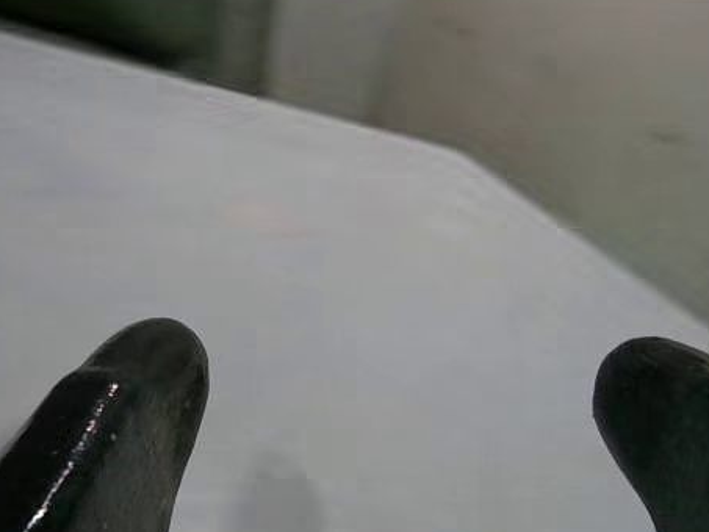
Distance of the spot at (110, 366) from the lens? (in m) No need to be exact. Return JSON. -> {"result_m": 0.08}
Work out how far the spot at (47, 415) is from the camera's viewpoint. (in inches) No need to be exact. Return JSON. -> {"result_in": 3}
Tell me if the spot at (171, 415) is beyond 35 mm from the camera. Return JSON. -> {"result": true}
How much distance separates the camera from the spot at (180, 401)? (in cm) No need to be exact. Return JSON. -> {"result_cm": 9}
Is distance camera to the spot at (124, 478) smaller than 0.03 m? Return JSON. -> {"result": false}
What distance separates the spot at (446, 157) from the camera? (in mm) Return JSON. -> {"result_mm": 799}
